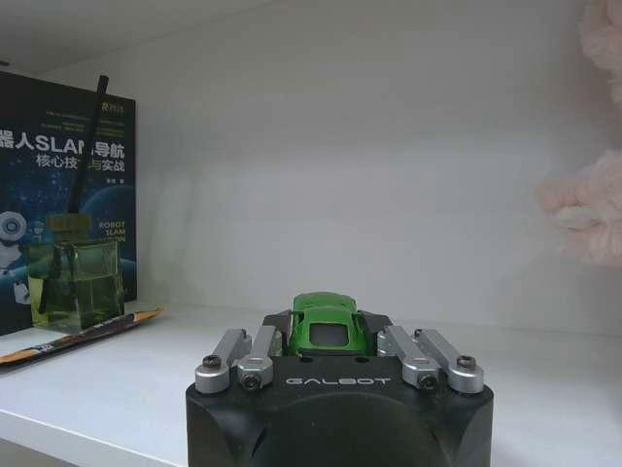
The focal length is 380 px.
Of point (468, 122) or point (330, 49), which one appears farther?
point (330, 49)

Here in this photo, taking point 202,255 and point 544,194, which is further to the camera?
point 202,255

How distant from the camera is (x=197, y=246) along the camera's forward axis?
0.455 metres

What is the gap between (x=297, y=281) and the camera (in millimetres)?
403

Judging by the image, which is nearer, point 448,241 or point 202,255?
point 448,241

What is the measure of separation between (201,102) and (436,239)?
0.977 ft

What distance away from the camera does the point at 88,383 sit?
0.253 meters

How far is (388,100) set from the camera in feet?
1.134

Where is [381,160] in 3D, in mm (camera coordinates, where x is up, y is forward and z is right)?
(71, 353, 69)

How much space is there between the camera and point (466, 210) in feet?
1.072

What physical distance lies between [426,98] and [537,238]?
0.491 ft

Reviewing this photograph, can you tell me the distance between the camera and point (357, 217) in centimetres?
36.8

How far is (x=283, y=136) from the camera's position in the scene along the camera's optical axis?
39.3 centimetres

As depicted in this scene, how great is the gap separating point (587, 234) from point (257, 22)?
0.357 metres

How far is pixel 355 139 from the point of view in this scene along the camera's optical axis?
0.362 m

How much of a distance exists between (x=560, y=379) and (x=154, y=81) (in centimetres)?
49.6

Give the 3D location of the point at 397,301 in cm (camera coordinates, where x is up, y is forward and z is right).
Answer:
(-6.1, 36.1, 8.6)

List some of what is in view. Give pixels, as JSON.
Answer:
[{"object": "green car", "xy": [328, 322]}]
